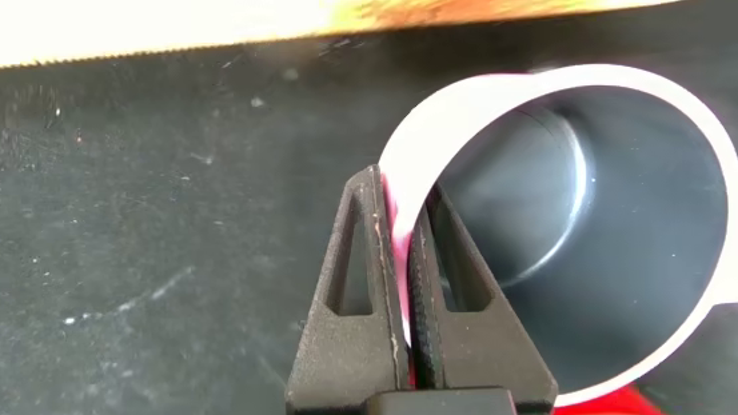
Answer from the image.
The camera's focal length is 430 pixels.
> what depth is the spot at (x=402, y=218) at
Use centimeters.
Approx. 9.4 centimeters
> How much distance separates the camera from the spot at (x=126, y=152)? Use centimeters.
Approx. 16.7 centimeters
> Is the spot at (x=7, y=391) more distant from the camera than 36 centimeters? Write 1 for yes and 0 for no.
0
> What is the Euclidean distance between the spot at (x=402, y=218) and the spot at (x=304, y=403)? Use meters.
Approx. 0.042 meters
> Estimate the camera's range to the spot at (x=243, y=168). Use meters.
Approx. 0.174 meters
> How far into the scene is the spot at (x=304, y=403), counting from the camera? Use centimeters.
Approx. 6.8 centimeters
